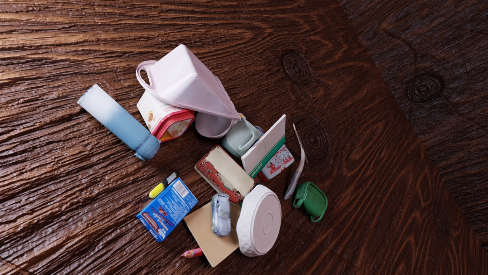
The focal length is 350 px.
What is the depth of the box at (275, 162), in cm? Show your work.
Opposite edges: (289, 151), (263, 181)
Real size ≈ 14.2 cm
Apparent size = √((289 − 263)² + (181 − 151)²) = 40 px
Distance = focal length × real size / apparent size = 350 × 14.2 / 40 = 124.2 cm
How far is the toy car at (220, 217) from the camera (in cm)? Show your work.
Opposite edges: (220, 193), (222, 237)
Real size ≈ 12.0 cm
Apparent size = √((222 − 220)² + (237 − 193)²) = 44 px
Distance = focal length × real size / apparent size = 350 × 12.0 / 44 = 95.5 cm
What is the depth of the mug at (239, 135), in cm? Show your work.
Opposite edges: (253, 125), (228, 151)
Real size ≈ 11.0 cm
Apparent size = √((253 − 228)² + (151 − 125)²) = 36 px
Distance = focal length × real size / apparent size = 350 × 11.0 / 36 = 106.9 cm
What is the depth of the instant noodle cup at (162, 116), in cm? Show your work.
Opposite edges: (136, 104), (189, 126)
Real size ≈ 15.5 cm
Apparent size = √((189 − 136)² + (126 − 104)²) = 57 px
Distance = focal length × real size / apparent size = 350 × 15.5 / 57 = 95.2 cm
